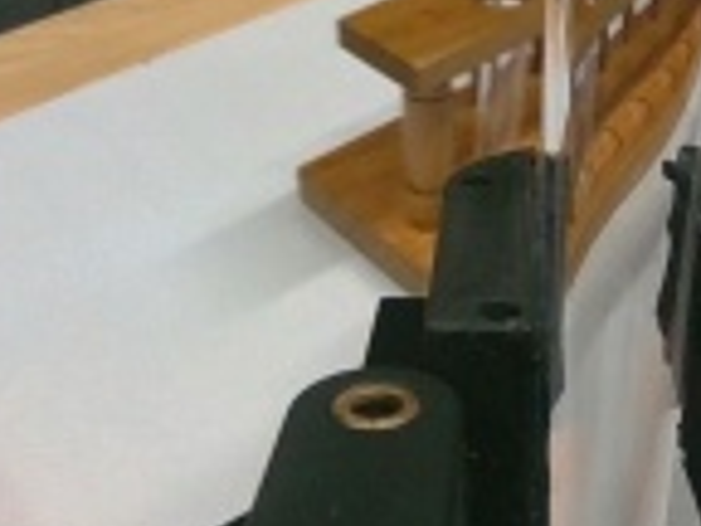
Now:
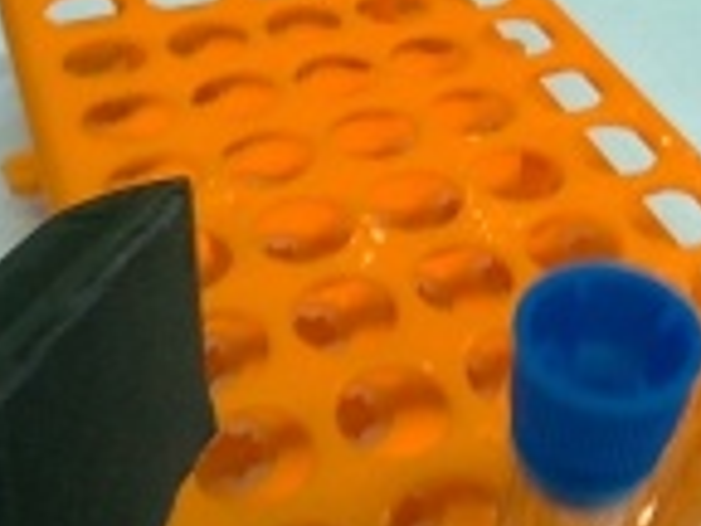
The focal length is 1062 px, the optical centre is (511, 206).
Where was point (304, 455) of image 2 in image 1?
out of view
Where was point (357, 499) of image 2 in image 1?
out of view
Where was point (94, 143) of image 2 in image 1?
out of view
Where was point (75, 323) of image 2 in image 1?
on the gripper
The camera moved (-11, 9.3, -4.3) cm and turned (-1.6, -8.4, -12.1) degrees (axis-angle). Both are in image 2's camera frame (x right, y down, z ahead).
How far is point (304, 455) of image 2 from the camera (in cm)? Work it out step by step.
In image 1: out of view, so can't triangulate
Estimated depth ≈ 16.1 cm
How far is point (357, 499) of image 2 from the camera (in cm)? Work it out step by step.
In image 1: out of view, so can't triangulate
Estimated depth ≈ 15.5 cm
